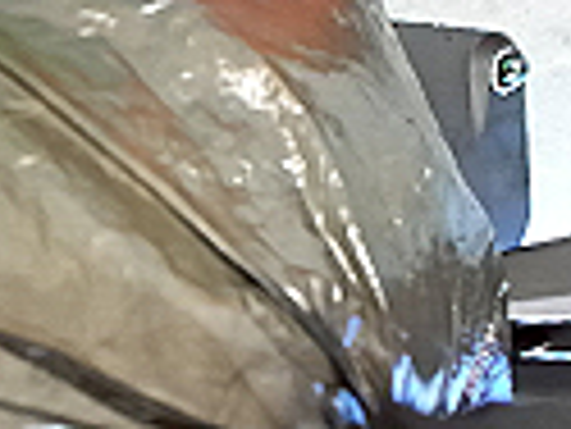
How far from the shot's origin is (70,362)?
3.51 inches

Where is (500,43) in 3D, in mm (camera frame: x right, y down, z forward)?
(270, -217, 545)

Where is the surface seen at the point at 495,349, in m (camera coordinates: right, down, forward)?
(0.087, 0.056, 0.179)

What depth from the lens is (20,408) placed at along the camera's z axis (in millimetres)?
85

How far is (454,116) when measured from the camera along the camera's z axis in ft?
1.734

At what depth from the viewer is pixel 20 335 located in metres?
0.089

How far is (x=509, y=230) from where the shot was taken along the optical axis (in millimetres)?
591

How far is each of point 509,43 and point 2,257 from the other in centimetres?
61.6

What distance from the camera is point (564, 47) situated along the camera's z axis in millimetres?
1076

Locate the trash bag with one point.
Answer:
(157, 239)

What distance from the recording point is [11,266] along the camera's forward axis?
9.1 centimetres

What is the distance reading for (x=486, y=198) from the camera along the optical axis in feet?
1.843
